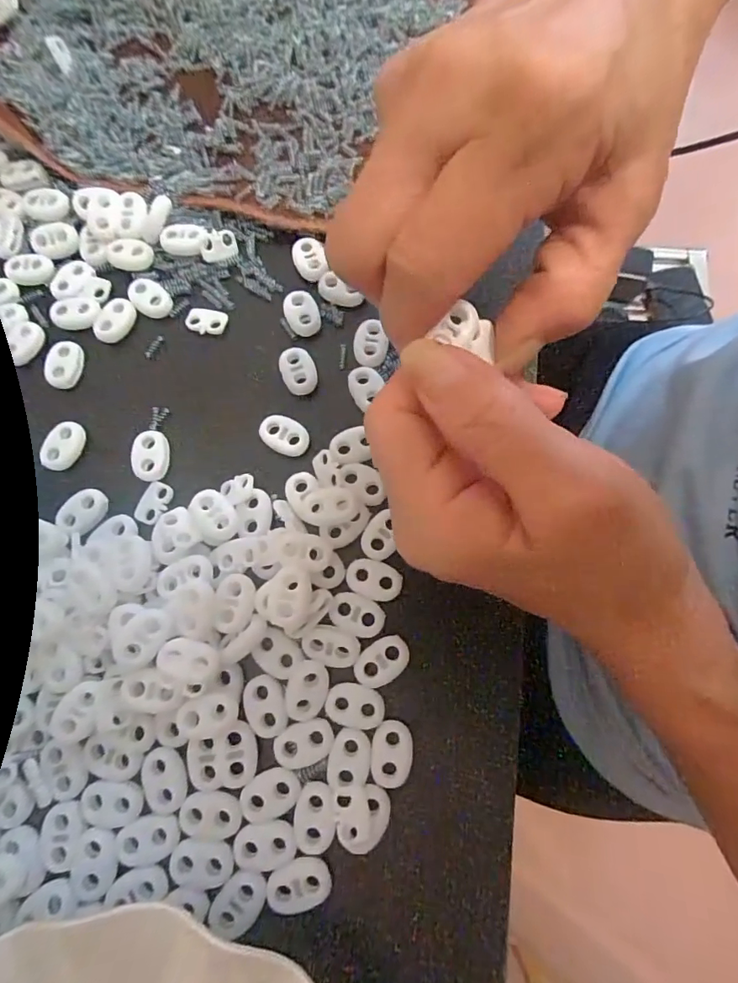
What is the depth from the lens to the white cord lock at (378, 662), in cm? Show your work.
Edges: (357, 681), (405, 643)
Physical size across the view ≈ 2.3 cm
Size in the image = sqrt((405 - 357)^2 + (681 - 643)^2) = 61 px
Focal length ≈ 490 px
Distance = focal length * physical size / size in the image = 490 * 2.3 / 61 = 18.5 cm
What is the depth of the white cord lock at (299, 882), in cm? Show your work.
Edges: (266, 886), (331, 886)
Physical size across the view ≈ 2.3 cm
Size in the image = 331 - 266 = 65 px
Distance = focal length * physical size / size in the image = 490 * 2.3 / 65 = 17.3 cm
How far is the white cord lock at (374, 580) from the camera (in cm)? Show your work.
Edges: (346, 580), (402, 580)
Physical size across the view ≈ 2.3 cm
Size in the image = 402 - 346 = 56 px
Distance = focal length * physical size / size in the image = 490 * 2.3 / 56 = 20.1 cm
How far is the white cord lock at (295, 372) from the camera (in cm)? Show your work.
Edges: (298, 347), (298, 396)
Physical size across the view ≈ 2.2 cm
Size in the image = 396 - 347 = 49 px
Distance = focal length * physical size / size in the image = 490 * 2.2 / 49 = 22.0 cm
